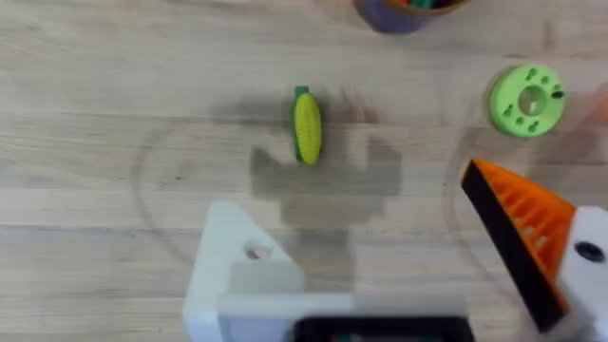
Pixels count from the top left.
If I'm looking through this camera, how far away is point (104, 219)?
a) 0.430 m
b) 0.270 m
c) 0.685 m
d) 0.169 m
a
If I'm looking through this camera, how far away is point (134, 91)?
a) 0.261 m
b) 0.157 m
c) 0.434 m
c
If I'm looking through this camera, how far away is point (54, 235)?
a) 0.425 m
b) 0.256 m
a
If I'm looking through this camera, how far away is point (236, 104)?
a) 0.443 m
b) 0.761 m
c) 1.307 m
a
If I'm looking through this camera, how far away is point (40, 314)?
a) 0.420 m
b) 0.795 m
a
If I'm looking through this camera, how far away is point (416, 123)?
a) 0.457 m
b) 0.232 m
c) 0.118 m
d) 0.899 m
a
